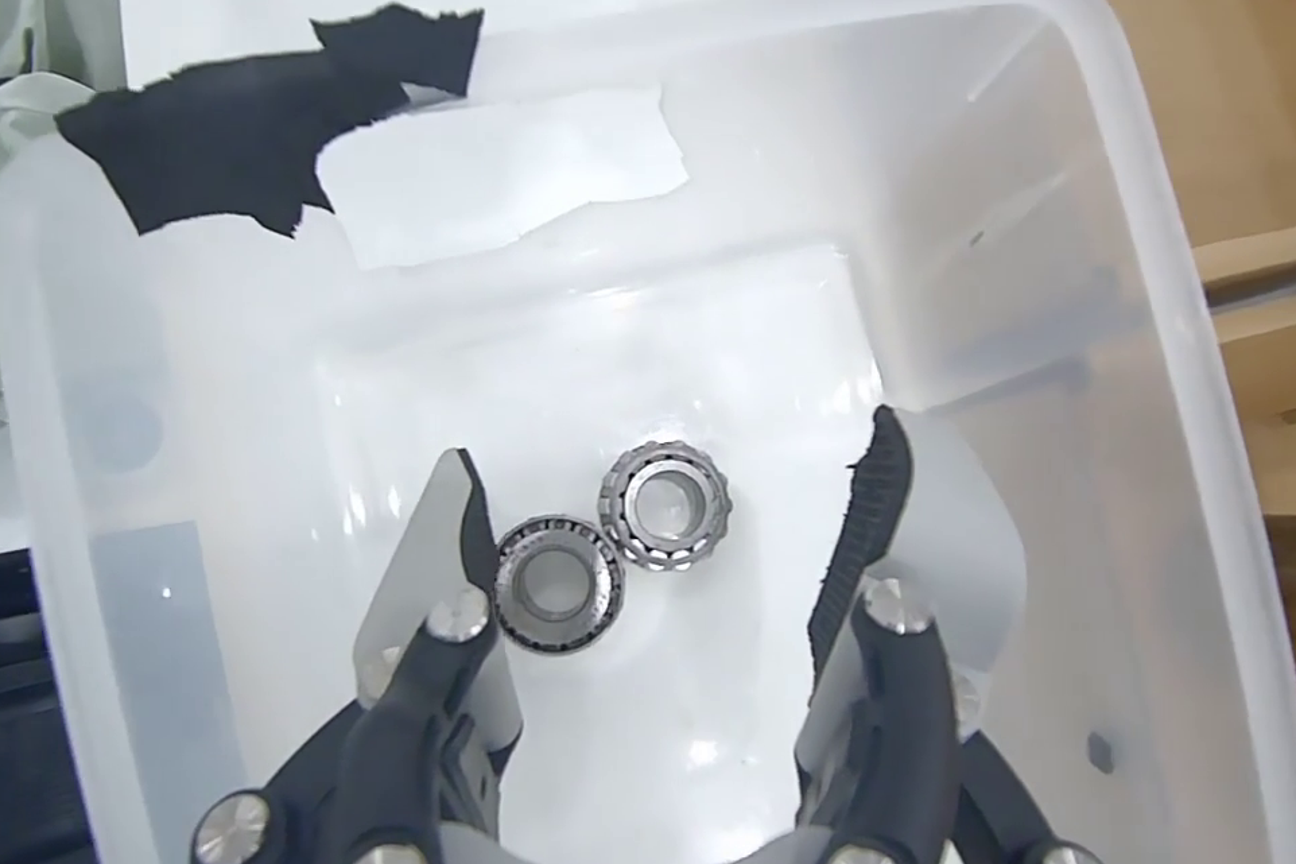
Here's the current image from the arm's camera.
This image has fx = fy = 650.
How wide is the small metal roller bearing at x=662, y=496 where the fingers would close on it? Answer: 3.7 centimeters
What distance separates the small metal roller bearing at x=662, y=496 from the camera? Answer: 19.1 centimeters
